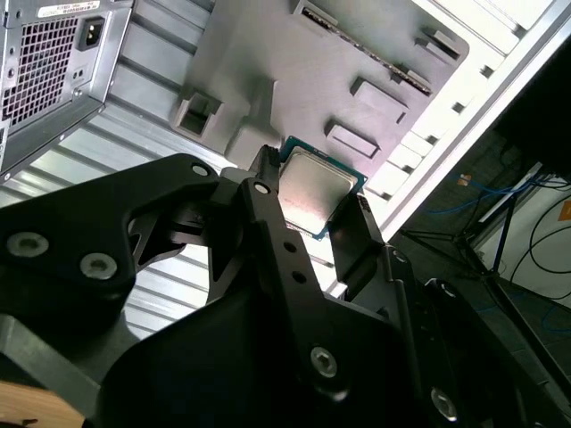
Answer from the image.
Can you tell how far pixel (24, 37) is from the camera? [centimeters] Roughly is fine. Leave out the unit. 20
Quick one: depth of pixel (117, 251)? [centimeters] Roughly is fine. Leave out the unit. 7
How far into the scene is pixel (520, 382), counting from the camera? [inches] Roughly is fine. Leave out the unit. 4
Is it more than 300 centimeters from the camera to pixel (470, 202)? no
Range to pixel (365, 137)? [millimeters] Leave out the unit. 363
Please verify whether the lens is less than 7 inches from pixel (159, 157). no
